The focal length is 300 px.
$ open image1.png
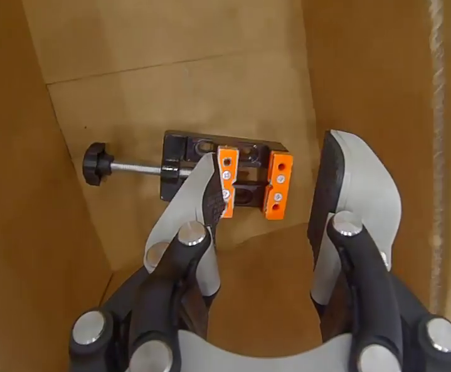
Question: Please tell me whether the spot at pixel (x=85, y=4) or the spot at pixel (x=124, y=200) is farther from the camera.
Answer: the spot at pixel (x=124, y=200)

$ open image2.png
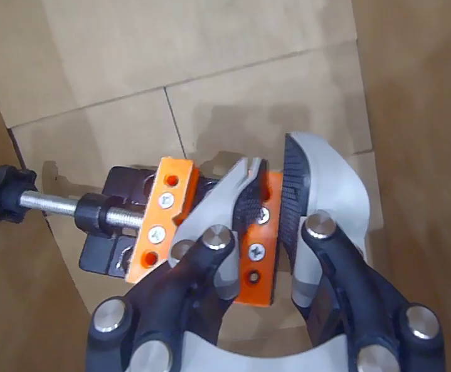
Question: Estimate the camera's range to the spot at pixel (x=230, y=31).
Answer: about 0.158 meters

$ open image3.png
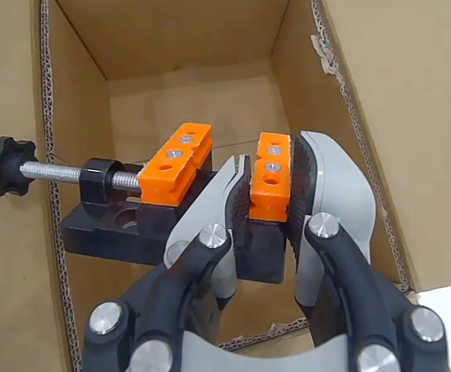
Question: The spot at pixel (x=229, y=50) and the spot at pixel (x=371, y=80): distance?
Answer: about 0.202 meters

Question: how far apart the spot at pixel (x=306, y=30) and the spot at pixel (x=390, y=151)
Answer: about 0.149 meters

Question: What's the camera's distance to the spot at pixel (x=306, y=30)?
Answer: about 0.280 meters

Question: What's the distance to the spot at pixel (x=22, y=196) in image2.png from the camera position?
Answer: about 0.186 meters

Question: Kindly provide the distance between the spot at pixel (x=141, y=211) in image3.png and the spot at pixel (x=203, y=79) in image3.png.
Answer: about 0.295 meters

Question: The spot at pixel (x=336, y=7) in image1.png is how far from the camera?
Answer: about 0.189 meters

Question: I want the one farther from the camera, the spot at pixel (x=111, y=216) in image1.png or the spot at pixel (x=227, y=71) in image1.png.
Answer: the spot at pixel (x=111, y=216) in image1.png

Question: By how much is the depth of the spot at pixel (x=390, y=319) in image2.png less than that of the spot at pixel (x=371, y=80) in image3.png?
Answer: 0.154 meters

